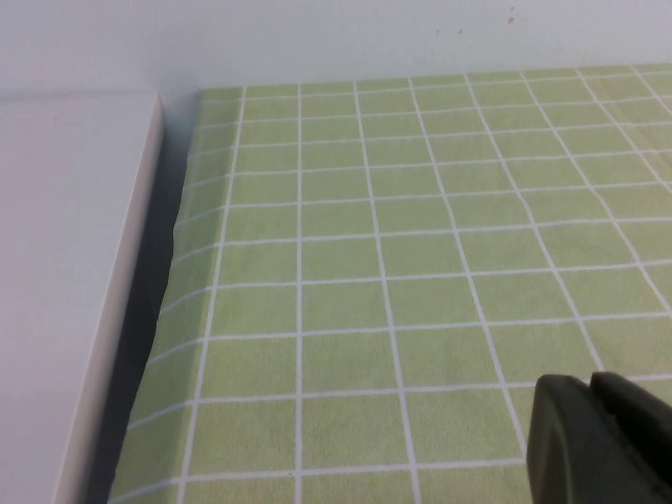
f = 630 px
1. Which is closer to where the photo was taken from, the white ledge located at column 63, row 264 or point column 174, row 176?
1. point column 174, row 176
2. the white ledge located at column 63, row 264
2. the white ledge located at column 63, row 264
